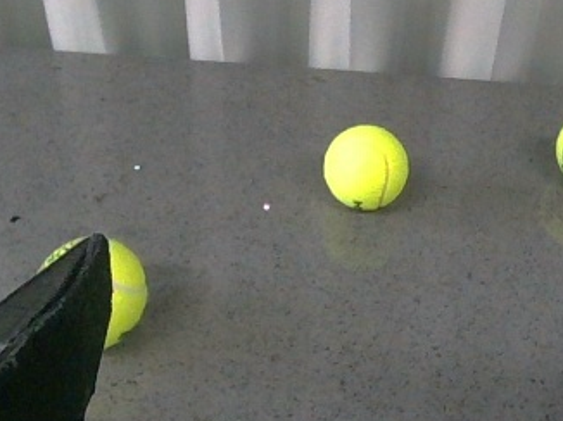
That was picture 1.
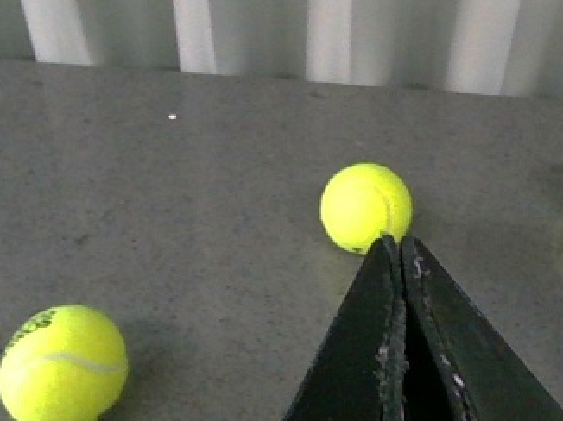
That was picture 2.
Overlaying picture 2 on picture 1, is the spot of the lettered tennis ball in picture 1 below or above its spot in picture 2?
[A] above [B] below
[A]
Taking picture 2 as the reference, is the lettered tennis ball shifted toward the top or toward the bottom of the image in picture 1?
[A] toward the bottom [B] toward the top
[B]
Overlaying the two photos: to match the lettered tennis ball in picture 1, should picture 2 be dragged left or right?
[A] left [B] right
[B]
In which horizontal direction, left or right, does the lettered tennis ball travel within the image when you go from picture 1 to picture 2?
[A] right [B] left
[B]
